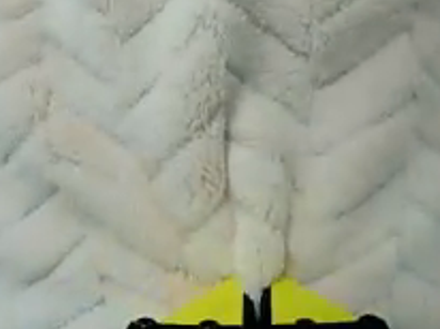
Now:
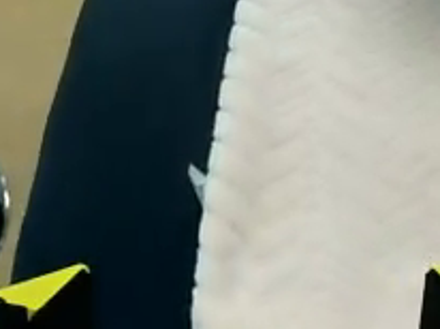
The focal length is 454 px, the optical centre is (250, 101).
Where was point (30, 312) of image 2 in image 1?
on the gripper
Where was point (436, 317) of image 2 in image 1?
on the gripper
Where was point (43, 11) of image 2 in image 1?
out of view
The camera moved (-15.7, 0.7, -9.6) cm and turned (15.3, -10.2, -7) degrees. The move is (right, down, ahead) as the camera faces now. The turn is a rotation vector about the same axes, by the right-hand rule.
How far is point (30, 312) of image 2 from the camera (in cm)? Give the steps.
Match in image 1: it moves with the camera, so can't triangulate
Estimated depth: about 7.6 cm
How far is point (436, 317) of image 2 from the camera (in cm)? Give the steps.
Match in image 1: it moves with the camera, so can't triangulate
Estimated depth: about 9.2 cm
